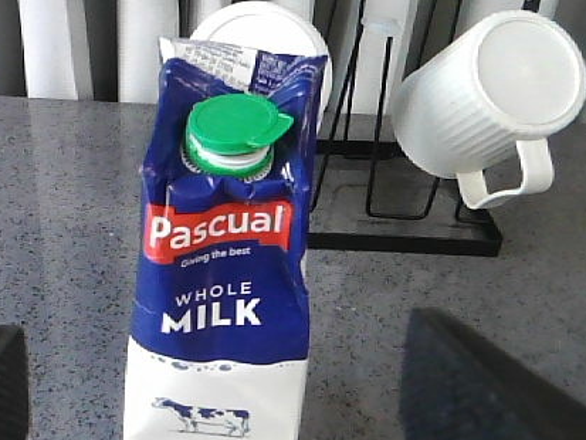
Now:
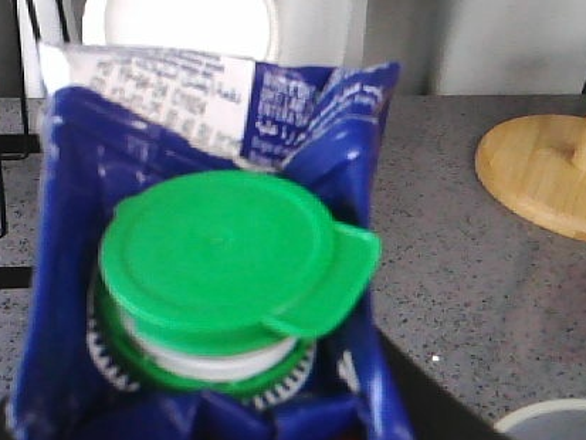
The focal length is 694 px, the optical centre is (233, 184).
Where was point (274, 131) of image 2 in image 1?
moved
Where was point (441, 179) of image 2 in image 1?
out of view
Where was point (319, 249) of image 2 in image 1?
moved
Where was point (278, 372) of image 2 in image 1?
moved
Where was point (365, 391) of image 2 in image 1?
on the gripper
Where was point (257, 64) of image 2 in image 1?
moved
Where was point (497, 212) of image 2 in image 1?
out of view
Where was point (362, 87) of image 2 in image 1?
moved
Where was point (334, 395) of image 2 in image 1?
on the gripper
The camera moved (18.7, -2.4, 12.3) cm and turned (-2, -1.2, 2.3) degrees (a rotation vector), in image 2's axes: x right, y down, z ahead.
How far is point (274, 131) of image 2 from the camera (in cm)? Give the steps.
Match in image 1: it moved, so can't triangulate
Estimated depth ≈ 10.1 cm
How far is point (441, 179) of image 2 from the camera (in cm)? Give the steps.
Match in image 1: out of view, so can't triangulate
Estimated depth ≈ 45.0 cm
